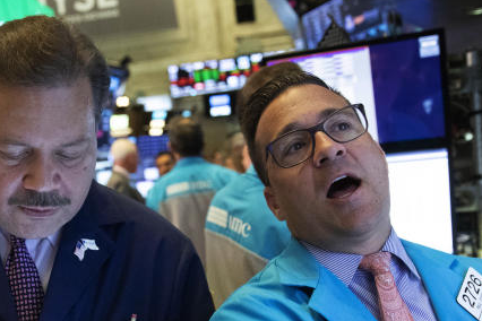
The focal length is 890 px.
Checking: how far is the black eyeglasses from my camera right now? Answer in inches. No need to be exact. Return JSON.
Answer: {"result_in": 44}
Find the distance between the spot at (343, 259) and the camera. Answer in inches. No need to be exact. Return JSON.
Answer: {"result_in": 43}
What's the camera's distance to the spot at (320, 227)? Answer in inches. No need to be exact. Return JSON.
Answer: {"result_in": 43}
